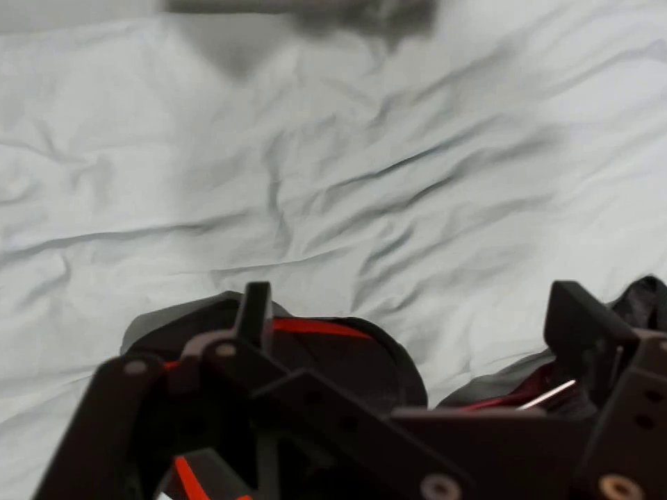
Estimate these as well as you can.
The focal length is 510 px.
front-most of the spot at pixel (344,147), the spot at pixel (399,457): The spot at pixel (399,457)
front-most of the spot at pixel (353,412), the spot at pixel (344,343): The spot at pixel (353,412)
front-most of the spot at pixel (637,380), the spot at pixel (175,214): The spot at pixel (637,380)
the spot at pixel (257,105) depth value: 421 mm
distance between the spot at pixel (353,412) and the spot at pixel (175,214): 394 mm
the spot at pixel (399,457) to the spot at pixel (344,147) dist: 381 mm
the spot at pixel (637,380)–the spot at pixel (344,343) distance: 402 mm
